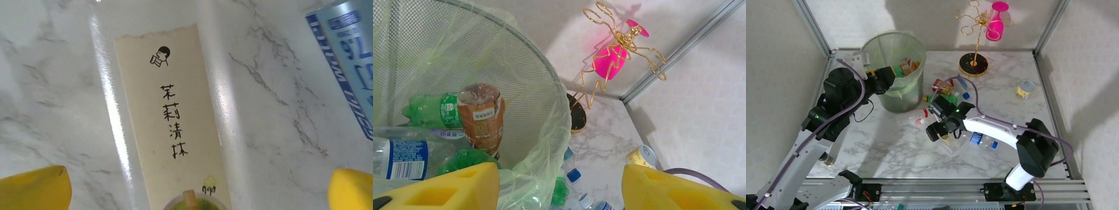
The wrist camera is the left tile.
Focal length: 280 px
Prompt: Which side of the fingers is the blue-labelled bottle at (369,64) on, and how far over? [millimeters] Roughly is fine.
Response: 69mm to the right

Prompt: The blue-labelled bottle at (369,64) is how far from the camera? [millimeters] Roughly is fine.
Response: 114mm

